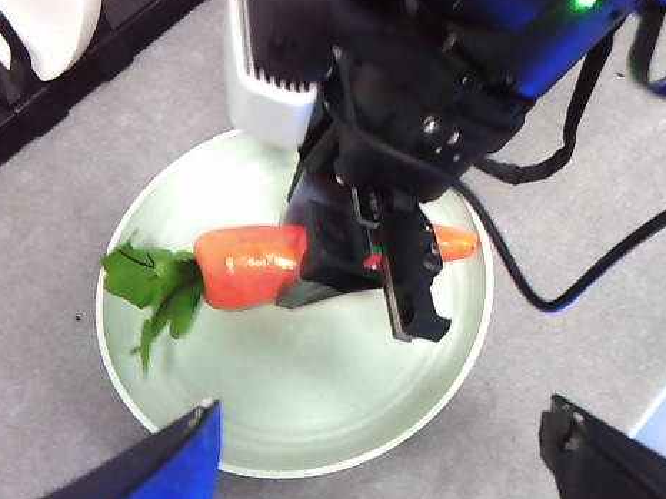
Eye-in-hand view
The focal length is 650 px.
Is nudging the carrot to the left in the camera frame the way to close the gap between it and the gripper? no
Should someone push the carrot leftward, as the camera sees it, to bring it within the gripper's reach? no
